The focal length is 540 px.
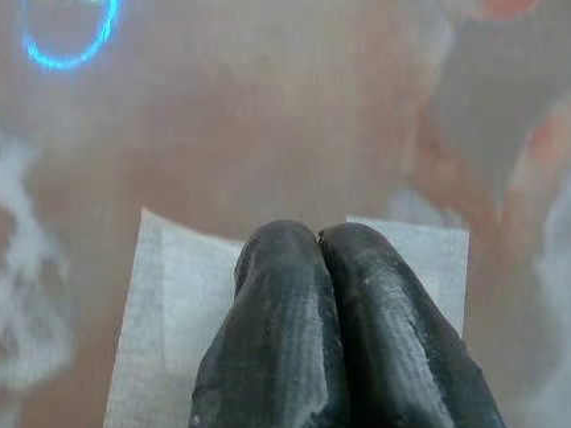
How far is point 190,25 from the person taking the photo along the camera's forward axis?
12.4 cm

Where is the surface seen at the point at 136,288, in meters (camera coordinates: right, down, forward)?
(-0.035, 0.017, 0.121)

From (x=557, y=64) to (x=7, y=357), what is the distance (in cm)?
15.9

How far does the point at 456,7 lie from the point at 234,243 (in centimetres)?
8.4

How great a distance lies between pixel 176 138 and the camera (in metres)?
0.123

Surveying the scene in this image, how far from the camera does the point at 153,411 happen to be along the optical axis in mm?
122

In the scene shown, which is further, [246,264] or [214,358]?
[246,264]

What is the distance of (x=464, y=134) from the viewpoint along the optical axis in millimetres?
143

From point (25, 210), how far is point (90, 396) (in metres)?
0.045

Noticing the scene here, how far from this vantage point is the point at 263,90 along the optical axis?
0.421 ft

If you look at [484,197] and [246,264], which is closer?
[246,264]

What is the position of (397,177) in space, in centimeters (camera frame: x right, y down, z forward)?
(2.8, -0.9, 13.8)

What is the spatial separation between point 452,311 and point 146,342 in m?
0.080

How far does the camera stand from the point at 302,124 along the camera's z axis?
0.430 feet

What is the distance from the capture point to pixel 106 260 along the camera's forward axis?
0.119 m

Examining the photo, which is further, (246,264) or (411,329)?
(246,264)

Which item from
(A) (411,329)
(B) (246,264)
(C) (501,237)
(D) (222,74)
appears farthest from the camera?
(C) (501,237)

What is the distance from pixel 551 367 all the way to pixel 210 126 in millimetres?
117

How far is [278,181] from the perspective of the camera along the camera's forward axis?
0.130 m

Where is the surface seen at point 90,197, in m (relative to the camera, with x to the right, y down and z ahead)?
(-0.044, -0.004, 0.118)

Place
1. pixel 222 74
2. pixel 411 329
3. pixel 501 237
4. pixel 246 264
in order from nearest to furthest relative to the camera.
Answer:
pixel 411 329, pixel 246 264, pixel 222 74, pixel 501 237

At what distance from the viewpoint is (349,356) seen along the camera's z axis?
0.065 meters
